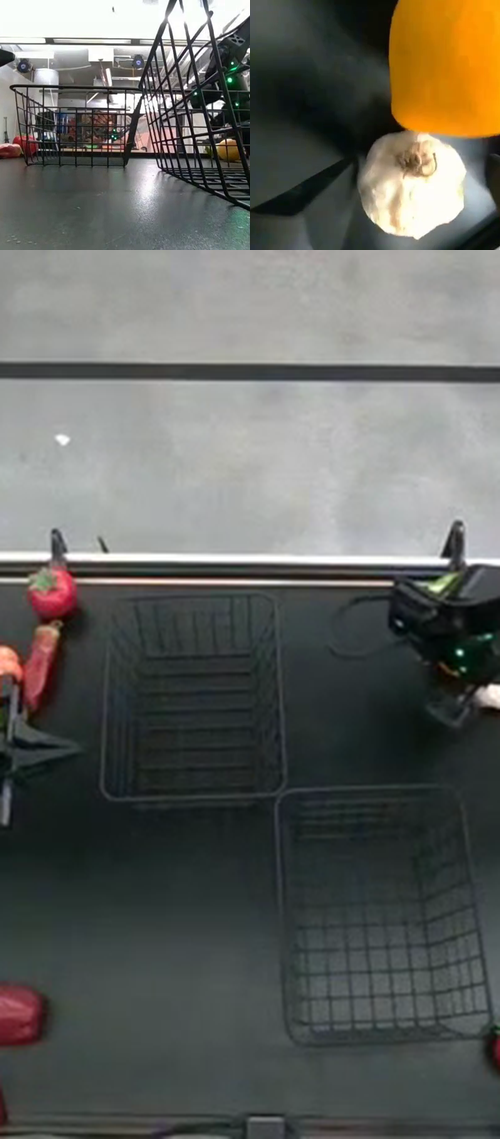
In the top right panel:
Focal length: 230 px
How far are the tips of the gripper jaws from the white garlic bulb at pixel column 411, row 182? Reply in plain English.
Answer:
Straight-line range from the fingertips to the white garlic bulb at pixel column 411, row 182: 1.7 centimeters.
